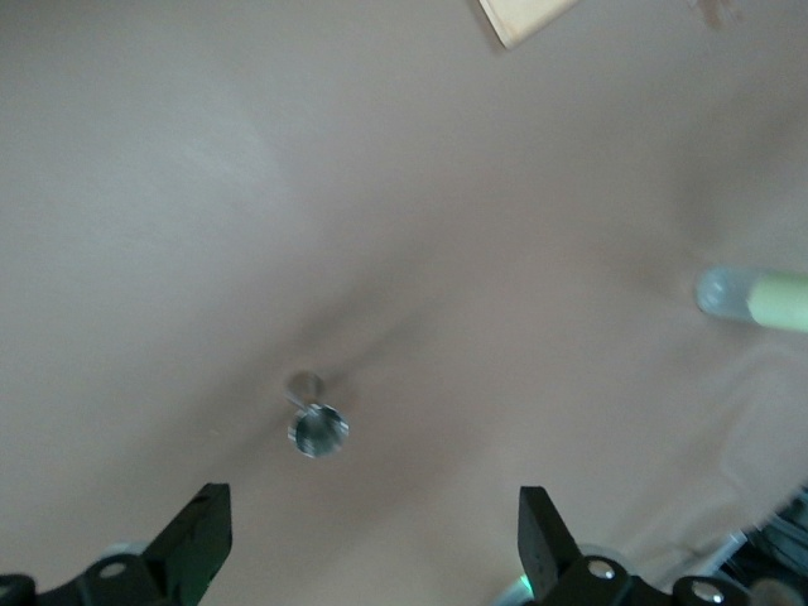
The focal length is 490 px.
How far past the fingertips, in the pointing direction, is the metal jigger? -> 11.7 in
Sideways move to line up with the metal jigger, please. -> left: 2.7 in
